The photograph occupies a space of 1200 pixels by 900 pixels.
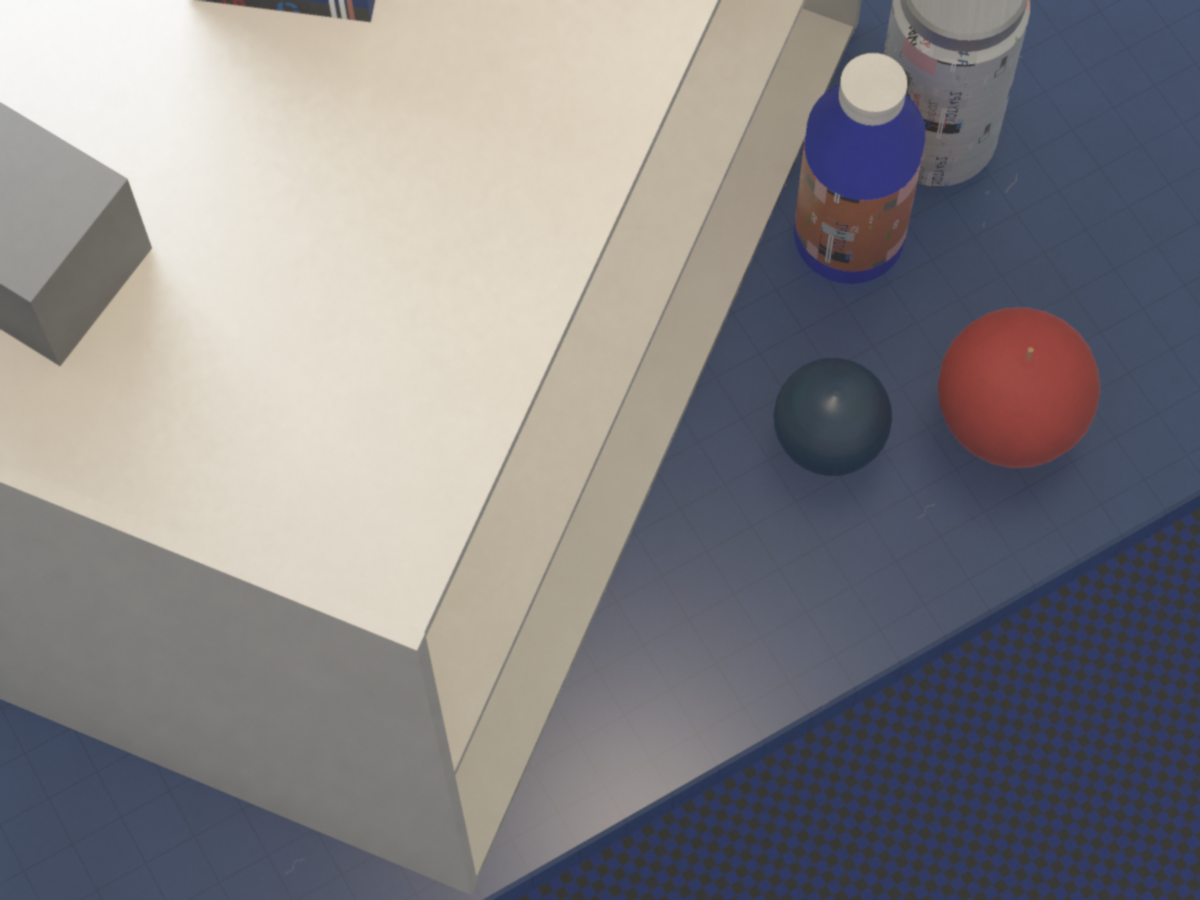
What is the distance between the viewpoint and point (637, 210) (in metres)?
1.260

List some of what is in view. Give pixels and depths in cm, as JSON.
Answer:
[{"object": "ball", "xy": [832, 416], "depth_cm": 137.0}]

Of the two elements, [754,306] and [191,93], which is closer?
[191,93]

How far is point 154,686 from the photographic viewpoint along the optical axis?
1217mm

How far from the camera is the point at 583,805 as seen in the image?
1.358m

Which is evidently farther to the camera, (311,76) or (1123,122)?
(1123,122)

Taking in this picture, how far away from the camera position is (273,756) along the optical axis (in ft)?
4.088

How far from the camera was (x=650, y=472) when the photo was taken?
1411 millimetres

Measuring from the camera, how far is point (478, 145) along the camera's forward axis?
1.067m

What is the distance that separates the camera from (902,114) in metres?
1.337

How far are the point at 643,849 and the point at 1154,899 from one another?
0.392 meters

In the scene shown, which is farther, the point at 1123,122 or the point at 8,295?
the point at 1123,122

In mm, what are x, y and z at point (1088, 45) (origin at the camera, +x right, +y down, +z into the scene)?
(252, -209, 1503)

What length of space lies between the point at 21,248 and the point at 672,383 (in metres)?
0.496

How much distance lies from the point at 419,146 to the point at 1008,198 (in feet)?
1.599

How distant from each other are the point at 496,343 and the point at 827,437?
0.365 meters

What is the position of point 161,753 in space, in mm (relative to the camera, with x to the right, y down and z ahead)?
(-202, 140, 1340)

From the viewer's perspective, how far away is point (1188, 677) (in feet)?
7.504
